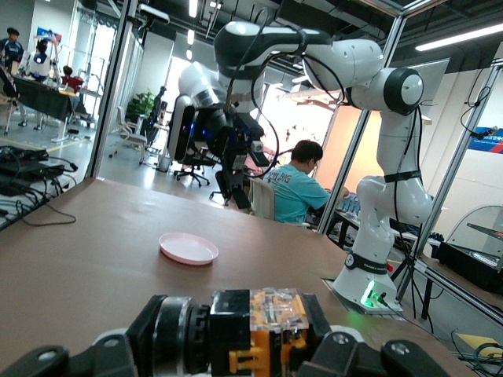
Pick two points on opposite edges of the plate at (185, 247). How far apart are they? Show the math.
Actual span: about 17.9 cm
Edges: (160, 243), (218, 254)
Span in pixels = sqrt((218 - 160)^2 + (254 - 243)^2) = 59 px
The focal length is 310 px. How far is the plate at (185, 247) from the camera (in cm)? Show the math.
Distance = focal length * actual span / span in pixels = 310 * 17.9 / 59 = 94.1 cm
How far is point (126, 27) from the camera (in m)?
1.238
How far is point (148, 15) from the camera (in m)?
1.244
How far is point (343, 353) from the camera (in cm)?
10.2
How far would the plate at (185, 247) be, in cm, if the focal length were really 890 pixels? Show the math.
Distance = focal length * actual span / span in pixels = 890 * 17.9 / 59 = 270.0 cm
